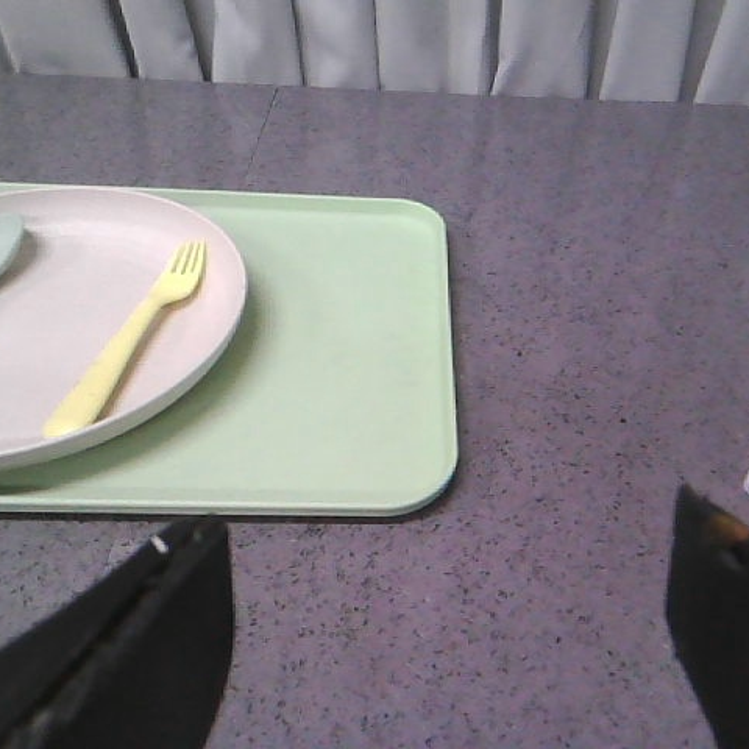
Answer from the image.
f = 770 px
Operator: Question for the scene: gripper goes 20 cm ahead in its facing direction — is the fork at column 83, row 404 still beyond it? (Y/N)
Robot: Y
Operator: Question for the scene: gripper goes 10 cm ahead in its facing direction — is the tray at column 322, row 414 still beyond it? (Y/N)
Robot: Y
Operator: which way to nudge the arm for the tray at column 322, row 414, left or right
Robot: Left
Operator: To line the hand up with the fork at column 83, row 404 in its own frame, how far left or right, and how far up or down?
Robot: Left by 174 mm, down by 84 mm
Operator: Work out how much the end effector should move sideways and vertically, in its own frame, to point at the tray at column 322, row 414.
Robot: Left by 59 mm, down by 90 mm
